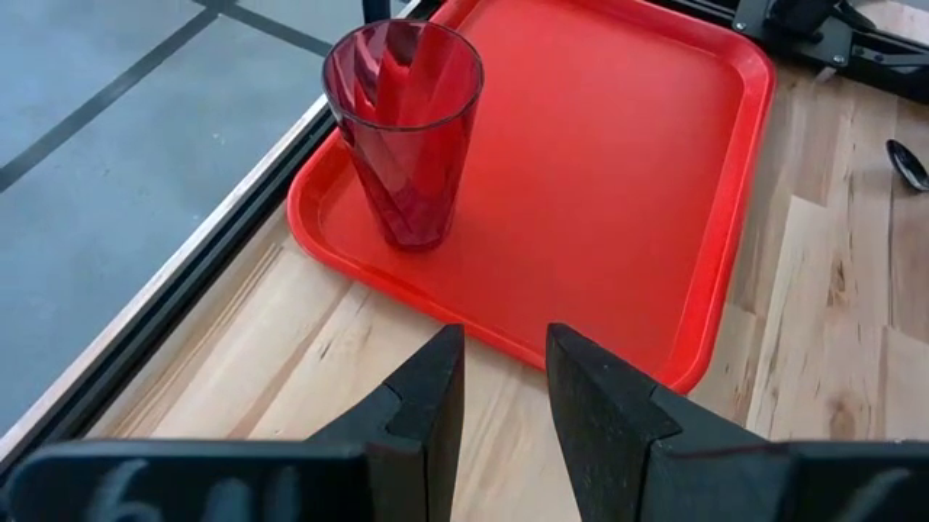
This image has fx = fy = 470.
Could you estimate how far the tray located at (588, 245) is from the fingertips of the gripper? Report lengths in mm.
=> 310
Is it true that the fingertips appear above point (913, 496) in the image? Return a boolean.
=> true
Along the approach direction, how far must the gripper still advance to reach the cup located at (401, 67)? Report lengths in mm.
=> 229
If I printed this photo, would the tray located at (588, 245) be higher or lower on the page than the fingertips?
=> higher
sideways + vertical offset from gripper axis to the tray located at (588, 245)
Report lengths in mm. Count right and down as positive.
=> [92, 66]
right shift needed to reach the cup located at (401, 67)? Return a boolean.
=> false
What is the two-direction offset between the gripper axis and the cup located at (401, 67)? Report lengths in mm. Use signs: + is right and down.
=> [-54, -72]
